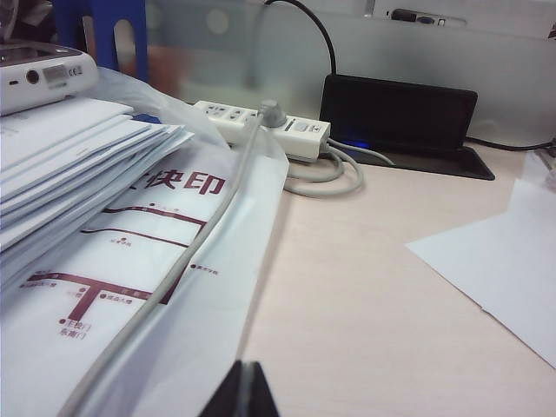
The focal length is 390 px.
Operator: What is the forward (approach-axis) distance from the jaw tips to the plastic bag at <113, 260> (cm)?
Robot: approx. 17.6 cm
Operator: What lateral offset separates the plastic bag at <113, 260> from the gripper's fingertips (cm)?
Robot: 12.2 cm to the left
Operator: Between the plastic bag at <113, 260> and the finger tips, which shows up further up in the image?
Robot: the plastic bag at <113, 260>
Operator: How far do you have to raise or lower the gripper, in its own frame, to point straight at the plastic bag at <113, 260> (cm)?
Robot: 9.9 cm down
